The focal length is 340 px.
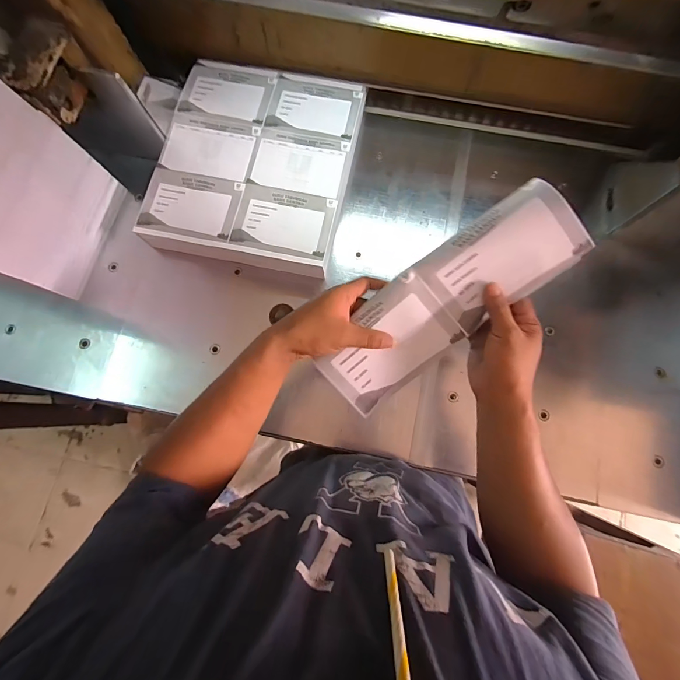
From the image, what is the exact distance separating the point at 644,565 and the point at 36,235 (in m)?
1.220

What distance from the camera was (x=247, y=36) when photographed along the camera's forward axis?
0.540m

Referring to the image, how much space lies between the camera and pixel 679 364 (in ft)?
1.970

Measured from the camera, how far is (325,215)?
21.04 inches

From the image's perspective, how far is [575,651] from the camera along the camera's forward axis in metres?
0.230

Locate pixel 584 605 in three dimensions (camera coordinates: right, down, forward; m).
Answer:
(0.217, 0.234, 0.299)

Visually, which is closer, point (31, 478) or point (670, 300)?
point (670, 300)

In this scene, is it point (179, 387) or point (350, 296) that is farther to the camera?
point (179, 387)

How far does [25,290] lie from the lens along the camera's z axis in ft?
1.873

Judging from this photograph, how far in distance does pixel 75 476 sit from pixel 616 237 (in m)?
1.803

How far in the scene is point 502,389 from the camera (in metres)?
0.349

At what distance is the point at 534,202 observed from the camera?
0.325m

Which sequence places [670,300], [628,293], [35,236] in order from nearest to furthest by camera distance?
[35,236] → [670,300] → [628,293]

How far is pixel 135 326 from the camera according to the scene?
0.579 meters

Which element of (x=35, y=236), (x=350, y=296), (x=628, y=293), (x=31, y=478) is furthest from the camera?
(x=31, y=478)

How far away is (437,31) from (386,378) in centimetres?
50.2

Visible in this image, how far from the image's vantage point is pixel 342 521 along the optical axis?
30.5 centimetres

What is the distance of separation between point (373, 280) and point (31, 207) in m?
0.483

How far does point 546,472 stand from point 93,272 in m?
0.720

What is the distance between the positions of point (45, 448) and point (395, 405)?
1.527 m

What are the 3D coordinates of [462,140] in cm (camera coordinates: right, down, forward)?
(22.4, -36.5, 60.2)

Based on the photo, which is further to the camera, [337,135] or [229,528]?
[337,135]

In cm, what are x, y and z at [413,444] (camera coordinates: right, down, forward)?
(11.3, 15.6, 51.3)
